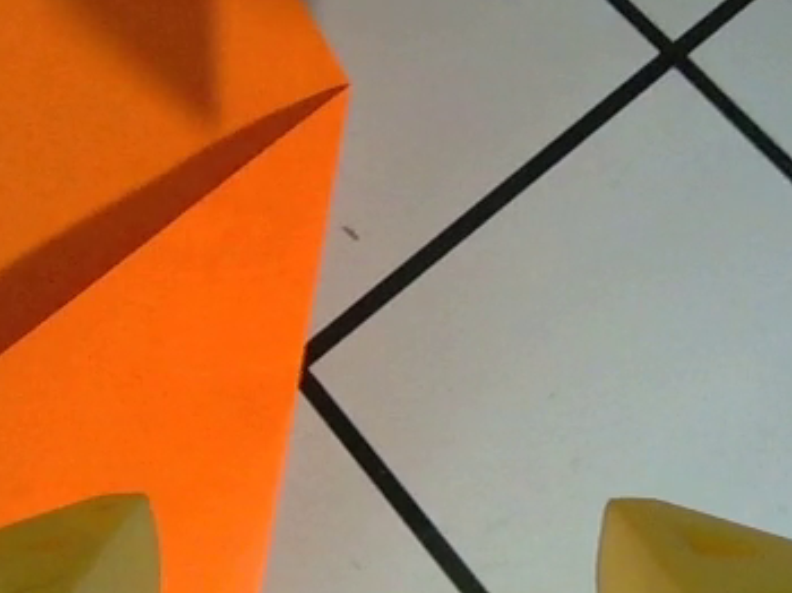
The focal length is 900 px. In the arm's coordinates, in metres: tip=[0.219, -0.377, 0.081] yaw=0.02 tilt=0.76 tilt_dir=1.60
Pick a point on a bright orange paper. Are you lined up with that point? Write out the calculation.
Bright orange paper: at (41, 80)
Where the gripper would land if lowered straight down: (374, 522)
Error right in the image: about -0.050 m
Error up in the image: about 0.063 m
Image right, in the arm's axes = (cos(yaw), sin(yaw)) = (cos(0.02), sin(0.02)) = (1.000, 0.020)
Image up, in the arm's axes = (-sin(yaw), cos(yaw)) = (-0.020, 1.000)
Move = error right * image right + error up * image up = -0.050 * (1.000, 0.020) + 0.063 * (-0.020, 1.000) = (-0.051, 0.062) m
New position = tip + move = (0.219, -0.377) + (-0.051, 0.062) = (0.168, -0.315) m
Length of the move = sqrt((-0.051)^2 + 0.062^2) = 0.080 m
Lined up (within 0.02 m)? 0.080 >= 0.02, so no
